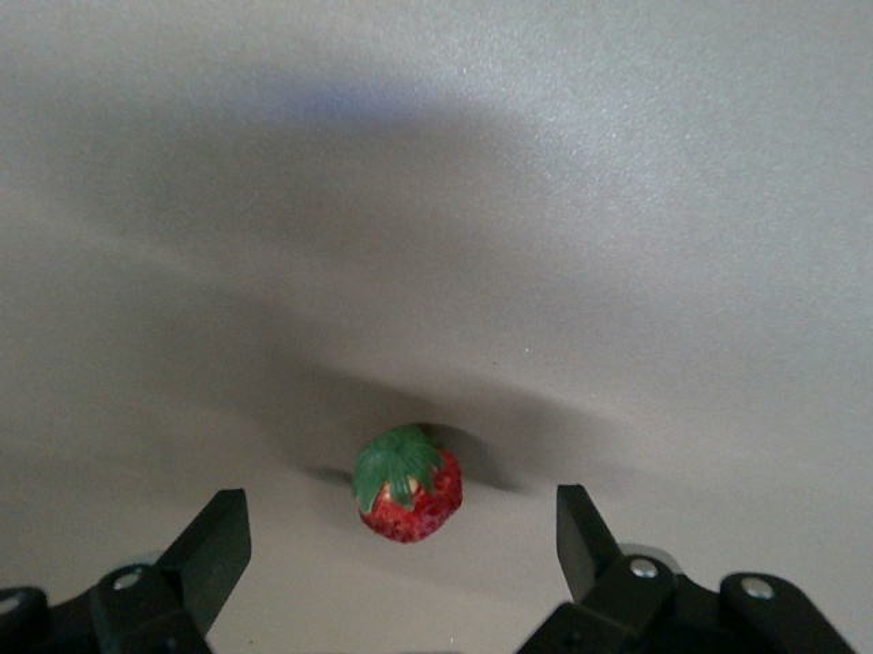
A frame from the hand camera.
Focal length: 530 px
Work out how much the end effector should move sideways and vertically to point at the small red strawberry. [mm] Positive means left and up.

[-2, 21]

